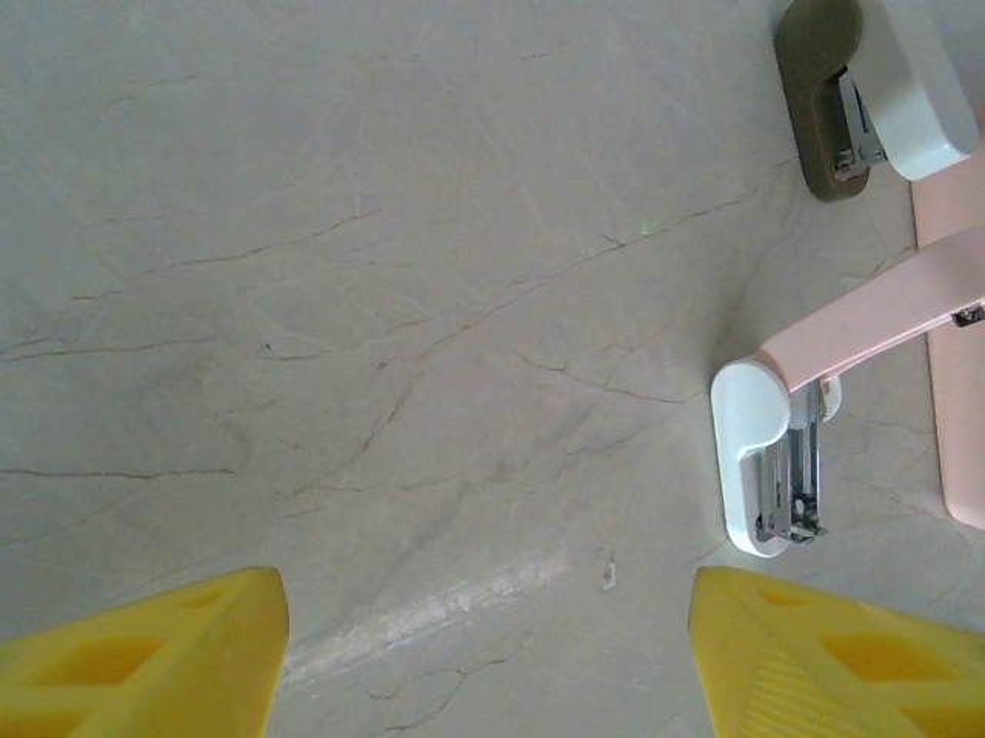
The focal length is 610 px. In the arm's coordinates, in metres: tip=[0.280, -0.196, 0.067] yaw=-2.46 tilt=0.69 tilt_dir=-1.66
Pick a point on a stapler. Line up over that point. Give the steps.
Stapler: pixel (873, 93)
Going straight down, the gripper lands at: (376, 530)
Gap right in the image ≈ 0.144 m
Gap up in the image ≈ 0.119 m
Image right, in the arm's axes = (cos(yaw), sin(yaw)) = (cos(-2.46), sin(-2.46)) = (-0.777, -0.630)
Image up, in the arm's axes = (-sin(yaw), cos(yaw)) = (0.630, -0.777)
Move = gap right × image right + gap up × image up = 0.144 × (-0.777, -0.630) + 0.119 × (0.630, -0.777) = (-0.037, -0.183) m
Target = tip + move = (0.280, -0.196) + (-0.037, -0.183) = (0.243, -0.379) m
Distance to move = √((-0.037)² + (-0.183)²) = 0.187 m
Lined up to begin with (within 0.02 m)? 0.187 ≥ 0.02, so no
